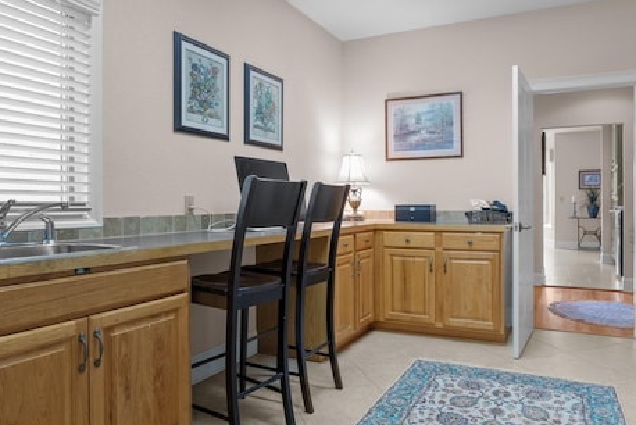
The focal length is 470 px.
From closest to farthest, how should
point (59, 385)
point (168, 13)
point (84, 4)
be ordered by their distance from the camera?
point (59, 385)
point (84, 4)
point (168, 13)

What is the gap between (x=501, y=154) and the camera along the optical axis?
376 centimetres

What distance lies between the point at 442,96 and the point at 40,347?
11.5 feet

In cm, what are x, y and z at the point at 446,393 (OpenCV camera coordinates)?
(69, 96, 241)

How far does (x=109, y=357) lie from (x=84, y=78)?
52.2 inches

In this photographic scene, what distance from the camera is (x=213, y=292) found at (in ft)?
6.52

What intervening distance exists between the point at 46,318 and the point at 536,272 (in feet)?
17.9

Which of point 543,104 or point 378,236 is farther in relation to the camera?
point 543,104

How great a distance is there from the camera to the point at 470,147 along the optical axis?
3910 mm

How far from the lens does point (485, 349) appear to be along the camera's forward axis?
3.16m

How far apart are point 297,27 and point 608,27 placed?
2413mm

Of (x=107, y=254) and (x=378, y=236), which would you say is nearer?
(x=107, y=254)

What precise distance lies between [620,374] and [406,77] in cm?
287

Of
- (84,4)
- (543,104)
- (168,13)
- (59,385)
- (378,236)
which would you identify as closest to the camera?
(59,385)

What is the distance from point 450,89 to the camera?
13.1ft

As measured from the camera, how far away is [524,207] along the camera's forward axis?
3.09m

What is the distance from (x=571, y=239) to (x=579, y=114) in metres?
4.27

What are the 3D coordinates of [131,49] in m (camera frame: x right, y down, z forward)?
(-0.92, -0.81, 2.43)

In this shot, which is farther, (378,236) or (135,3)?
(378,236)

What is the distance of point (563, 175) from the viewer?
30.0ft

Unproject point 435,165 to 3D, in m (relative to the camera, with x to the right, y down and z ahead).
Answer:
(1.05, -0.41, 4.06)

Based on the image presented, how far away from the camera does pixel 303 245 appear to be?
2215mm

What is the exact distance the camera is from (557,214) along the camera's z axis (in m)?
9.23
